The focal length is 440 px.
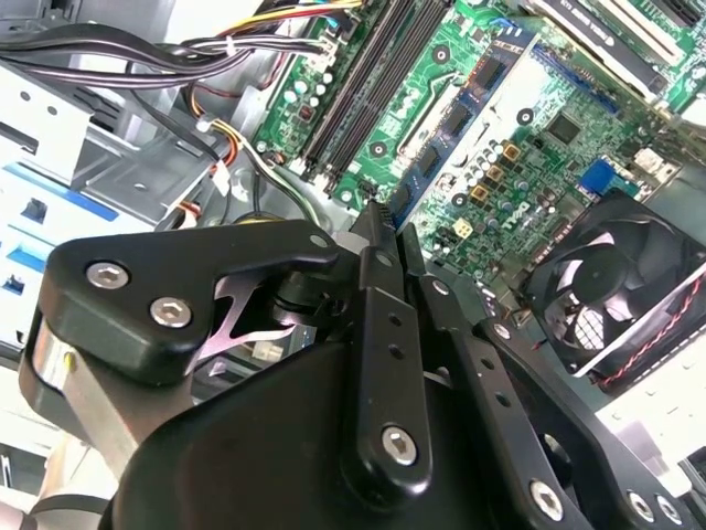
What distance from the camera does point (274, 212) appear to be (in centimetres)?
35.3

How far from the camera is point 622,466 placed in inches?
3.40

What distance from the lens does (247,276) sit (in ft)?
0.32

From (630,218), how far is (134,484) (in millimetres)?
284

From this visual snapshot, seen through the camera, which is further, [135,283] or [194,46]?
[194,46]

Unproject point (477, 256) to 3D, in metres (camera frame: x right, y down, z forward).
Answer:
(0.104, -0.004, 0.362)

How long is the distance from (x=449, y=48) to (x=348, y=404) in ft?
0.89

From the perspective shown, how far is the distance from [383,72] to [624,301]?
0.661 feet

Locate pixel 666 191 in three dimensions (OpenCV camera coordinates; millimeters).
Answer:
(208, -46, 285)

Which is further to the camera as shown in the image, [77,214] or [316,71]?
[316,71]

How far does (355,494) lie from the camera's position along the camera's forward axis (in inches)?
2.52

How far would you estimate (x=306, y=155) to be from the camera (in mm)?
307

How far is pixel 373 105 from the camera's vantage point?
29.9 cm

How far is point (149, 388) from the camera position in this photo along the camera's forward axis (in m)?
0.07

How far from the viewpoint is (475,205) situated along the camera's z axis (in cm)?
34.0

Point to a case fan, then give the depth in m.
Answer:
(607, 298), 0.245 m

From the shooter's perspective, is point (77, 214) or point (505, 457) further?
point (77, 214)

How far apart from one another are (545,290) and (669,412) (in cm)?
31.0
